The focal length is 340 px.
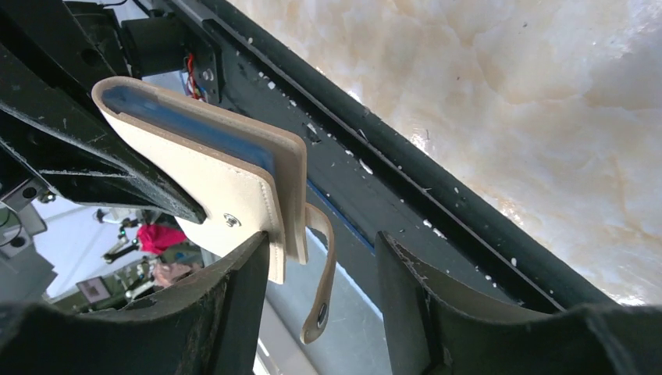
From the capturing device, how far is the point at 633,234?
0.128 meters

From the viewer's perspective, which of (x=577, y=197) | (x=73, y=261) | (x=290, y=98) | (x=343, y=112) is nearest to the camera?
(x=577, y=197)

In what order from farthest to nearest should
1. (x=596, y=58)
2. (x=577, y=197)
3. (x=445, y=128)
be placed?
(x=445, y=128) → (x=577, y=197) → (x=596, y=58)

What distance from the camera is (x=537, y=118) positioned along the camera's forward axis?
0.457 feet

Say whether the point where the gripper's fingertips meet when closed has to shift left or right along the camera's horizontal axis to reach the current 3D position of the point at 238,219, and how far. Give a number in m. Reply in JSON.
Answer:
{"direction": "left", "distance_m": 0.036}

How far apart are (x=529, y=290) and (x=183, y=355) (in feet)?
0.587

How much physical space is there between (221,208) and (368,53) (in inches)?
4.91

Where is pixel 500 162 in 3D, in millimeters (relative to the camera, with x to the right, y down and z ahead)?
(80, -13, 160)

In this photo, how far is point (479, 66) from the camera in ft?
0.492

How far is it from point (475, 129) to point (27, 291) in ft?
2.924

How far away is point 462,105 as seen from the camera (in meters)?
0.164

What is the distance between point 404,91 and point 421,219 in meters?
0.080

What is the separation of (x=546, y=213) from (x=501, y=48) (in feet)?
0.247

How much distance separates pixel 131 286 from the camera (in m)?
3.160

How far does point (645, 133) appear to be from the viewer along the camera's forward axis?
0.114m

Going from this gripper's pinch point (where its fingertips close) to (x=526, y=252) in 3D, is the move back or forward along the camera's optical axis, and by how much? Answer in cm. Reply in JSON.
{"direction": "forward", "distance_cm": 2.3}

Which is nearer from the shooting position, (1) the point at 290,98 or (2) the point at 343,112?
(2) the point at 343,112

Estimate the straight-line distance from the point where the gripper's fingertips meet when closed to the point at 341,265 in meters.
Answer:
0.172

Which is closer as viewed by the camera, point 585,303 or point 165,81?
point 585,303

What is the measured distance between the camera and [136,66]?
1.254 ft

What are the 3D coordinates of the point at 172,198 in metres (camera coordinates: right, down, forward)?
(-0.071, 0.004, 0.151)

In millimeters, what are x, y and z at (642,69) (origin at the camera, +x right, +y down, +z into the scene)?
(101, -39, 109)

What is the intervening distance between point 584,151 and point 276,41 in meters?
0.239

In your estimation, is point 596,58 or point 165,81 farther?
point 165,81

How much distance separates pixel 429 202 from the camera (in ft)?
0.697

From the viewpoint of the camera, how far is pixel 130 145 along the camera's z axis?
0.451ft

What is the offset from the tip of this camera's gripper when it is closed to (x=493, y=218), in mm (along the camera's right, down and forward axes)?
(91, -5, 32)
